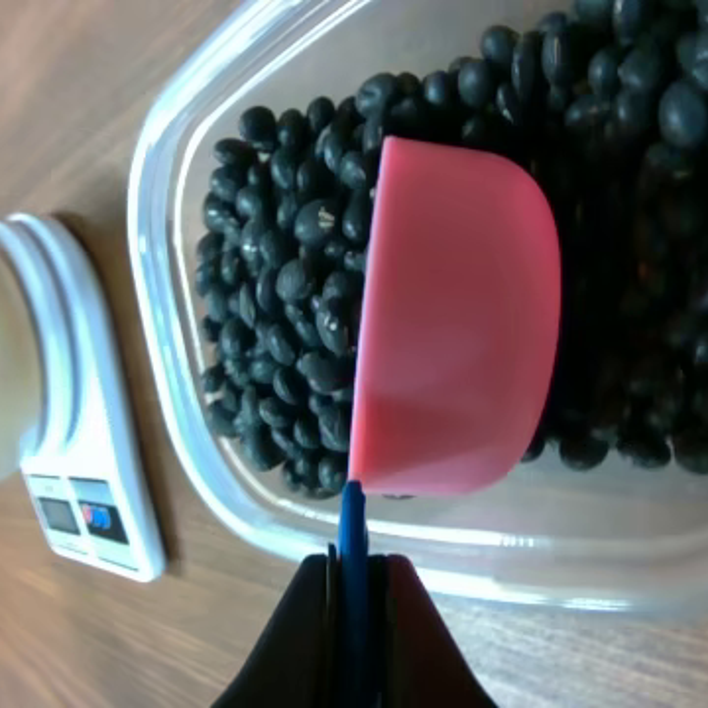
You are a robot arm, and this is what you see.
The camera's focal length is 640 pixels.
If we only count the gripper's forward direction, how far is the scale at pixel 83,471 from the fingertips (inches)? No need to be exact. Reply in plain English. -> Close to 9 inches.
Which way must you shift to be aligned with the scale at pixel 83,471: left or right? Reply in plain English. -> Looks like left.
The pink scoop at pixel 465,288: still ahead of the fingertips after they advance 2 inches in the direction they face? -> nope
Is the gripper more to the left than the pink scoop at pixel 465,288 is? -> yep
